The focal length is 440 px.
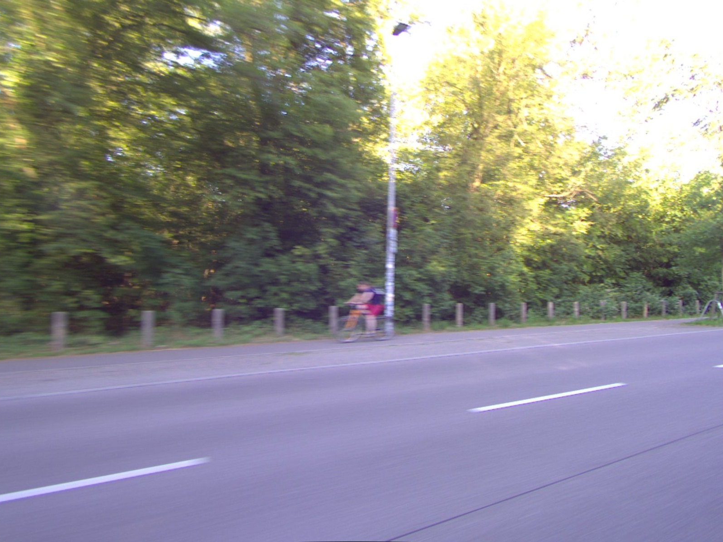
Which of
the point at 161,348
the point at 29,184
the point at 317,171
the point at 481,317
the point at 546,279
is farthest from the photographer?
the point at 546,279

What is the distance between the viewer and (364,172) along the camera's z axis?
42.4 ft

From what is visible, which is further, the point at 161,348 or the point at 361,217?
the point at 361,217

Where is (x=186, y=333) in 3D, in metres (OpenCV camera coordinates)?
(-4.53, 1.55, 11.48)

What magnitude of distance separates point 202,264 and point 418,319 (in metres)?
7.41

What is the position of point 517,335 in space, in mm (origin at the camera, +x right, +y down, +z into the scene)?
(4160, 1655, 11929)

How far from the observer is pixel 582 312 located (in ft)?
61.3

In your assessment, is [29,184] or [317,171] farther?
[317,171]

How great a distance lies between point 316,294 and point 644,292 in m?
16.9

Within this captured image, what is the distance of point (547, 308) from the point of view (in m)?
17.5

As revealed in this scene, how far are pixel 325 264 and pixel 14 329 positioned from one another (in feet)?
29.0

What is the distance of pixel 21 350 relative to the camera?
9.18m

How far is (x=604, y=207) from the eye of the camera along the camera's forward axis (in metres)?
22.0

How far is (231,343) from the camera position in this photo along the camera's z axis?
411 inches

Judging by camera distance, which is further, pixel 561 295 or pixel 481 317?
pixel 561 295

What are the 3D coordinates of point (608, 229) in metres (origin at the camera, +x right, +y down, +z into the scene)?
(14.07, -2.27, 25.47)

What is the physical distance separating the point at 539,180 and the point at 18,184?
67.1 ft

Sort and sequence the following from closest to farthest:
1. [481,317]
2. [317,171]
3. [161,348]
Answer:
[161,348], [317,171], [481,317]

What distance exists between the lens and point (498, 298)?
55.4ft

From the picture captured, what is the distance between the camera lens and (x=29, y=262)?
11.2 metres

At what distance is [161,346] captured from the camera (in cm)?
992

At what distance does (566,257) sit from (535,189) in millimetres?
3286

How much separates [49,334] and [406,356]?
8.50 meters
